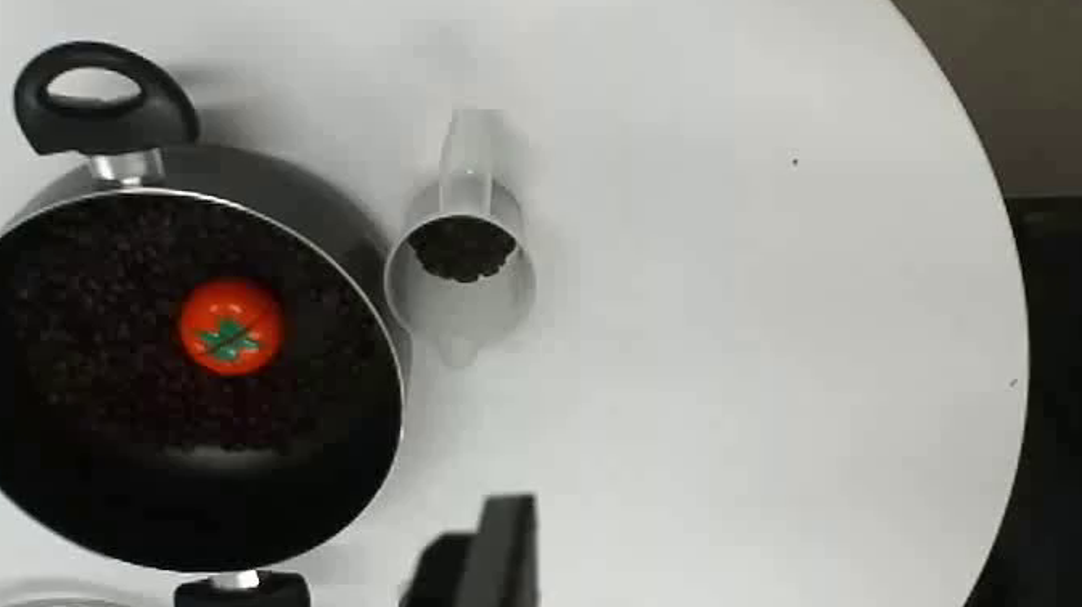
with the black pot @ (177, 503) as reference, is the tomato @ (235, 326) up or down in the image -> Up
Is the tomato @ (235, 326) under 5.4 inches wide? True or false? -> True
